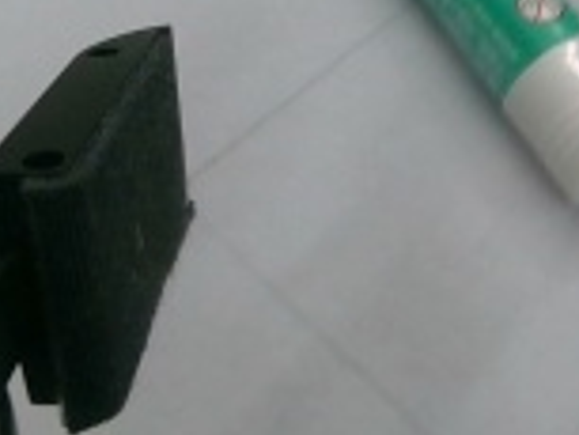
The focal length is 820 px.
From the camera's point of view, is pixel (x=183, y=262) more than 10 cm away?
Yes.

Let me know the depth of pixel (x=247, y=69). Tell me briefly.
The depth of pixel (x=247, y=69) is 19.0 cm.

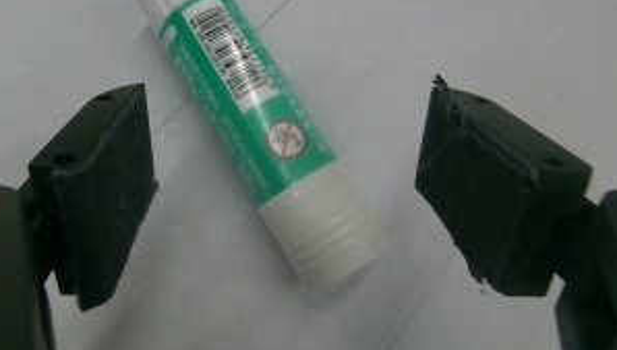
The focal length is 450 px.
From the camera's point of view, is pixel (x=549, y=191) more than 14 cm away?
No.

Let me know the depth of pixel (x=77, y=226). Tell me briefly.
The depth of pixel (x=77, y=226) is 7.3 cm.

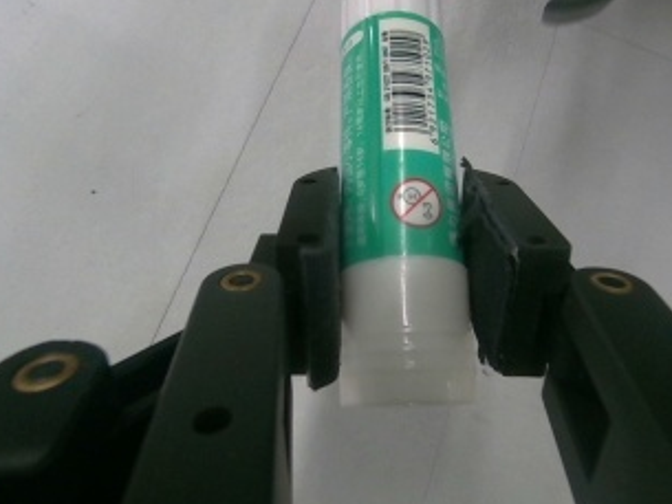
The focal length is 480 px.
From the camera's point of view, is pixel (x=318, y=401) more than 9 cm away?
Yes.

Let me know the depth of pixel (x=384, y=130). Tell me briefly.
The depth of pixel (x=384, y=130) is 8.7 cm.

